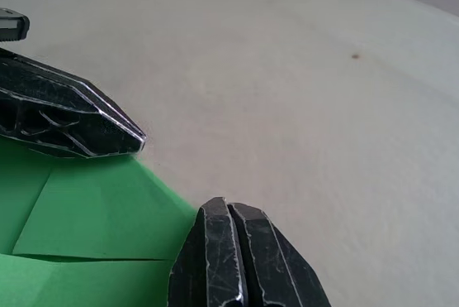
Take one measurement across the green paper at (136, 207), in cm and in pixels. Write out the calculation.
Physical size ≈ 5.1 cm
Endpoints: (34, 206), (192, 208)
Apparent size = √((192 - 34)² + (208 - 206)²) = 158 px
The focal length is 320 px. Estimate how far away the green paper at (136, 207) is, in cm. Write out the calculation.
Distance = focal length × physical size / apparent size = 320 × 5.1 / 158 = 10.3 cm
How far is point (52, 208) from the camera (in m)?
0.10
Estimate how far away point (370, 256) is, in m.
0.10
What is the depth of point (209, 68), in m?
0.16
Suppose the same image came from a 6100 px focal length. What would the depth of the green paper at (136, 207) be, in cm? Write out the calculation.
Distance = focal length × physical size / apparent size = 6100 × 5.1 / 158 = 196.9 cm
